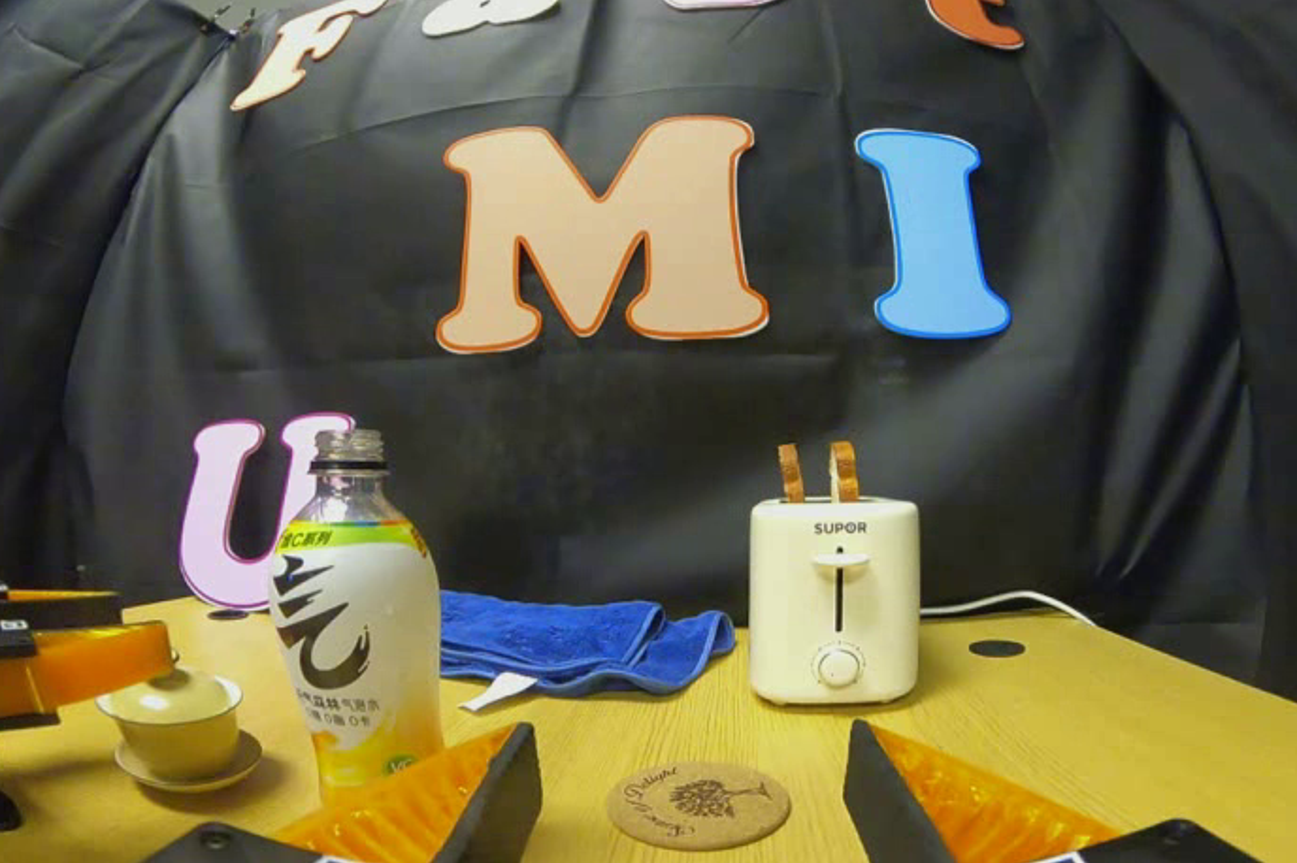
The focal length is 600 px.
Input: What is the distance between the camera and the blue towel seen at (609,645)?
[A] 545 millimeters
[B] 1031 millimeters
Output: A
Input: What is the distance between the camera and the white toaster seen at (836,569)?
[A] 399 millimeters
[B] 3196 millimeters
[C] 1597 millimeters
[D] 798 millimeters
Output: A
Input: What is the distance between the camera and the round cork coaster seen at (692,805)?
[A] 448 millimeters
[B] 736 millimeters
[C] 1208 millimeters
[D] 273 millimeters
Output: D
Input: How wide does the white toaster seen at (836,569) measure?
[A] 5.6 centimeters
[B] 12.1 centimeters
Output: B
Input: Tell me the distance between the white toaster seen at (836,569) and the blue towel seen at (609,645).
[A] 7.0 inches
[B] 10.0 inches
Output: B
